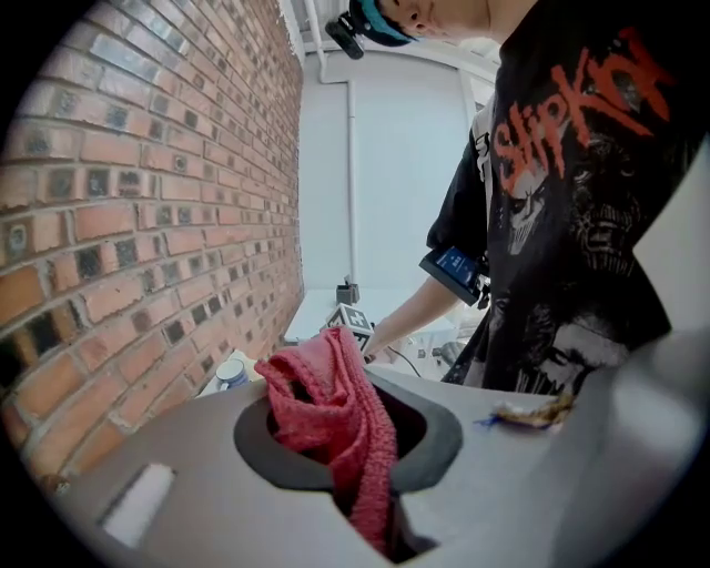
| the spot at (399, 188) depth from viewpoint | 1.084 meters |
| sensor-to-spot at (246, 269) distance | 0.560 meters |
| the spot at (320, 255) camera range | 1.226 meters |
